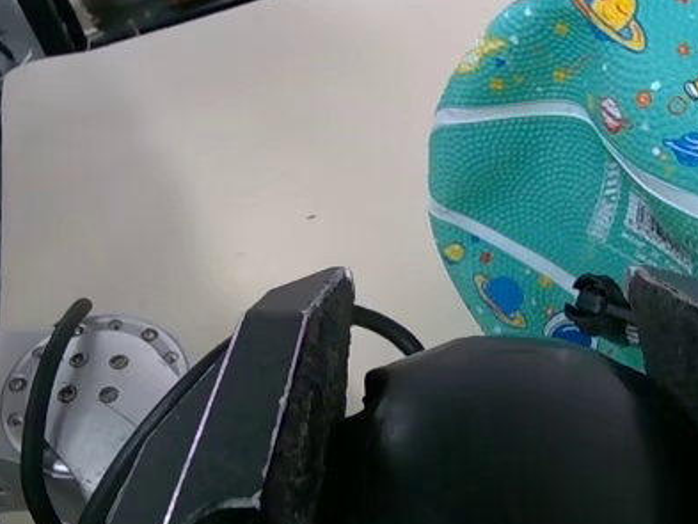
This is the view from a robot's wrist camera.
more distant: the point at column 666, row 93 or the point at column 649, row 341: point at column 666, row 93
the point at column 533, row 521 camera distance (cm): 6.4
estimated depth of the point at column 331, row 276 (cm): 9.6
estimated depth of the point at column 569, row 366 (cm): 7.9
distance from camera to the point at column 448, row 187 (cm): 27.2
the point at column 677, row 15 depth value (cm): 17.0
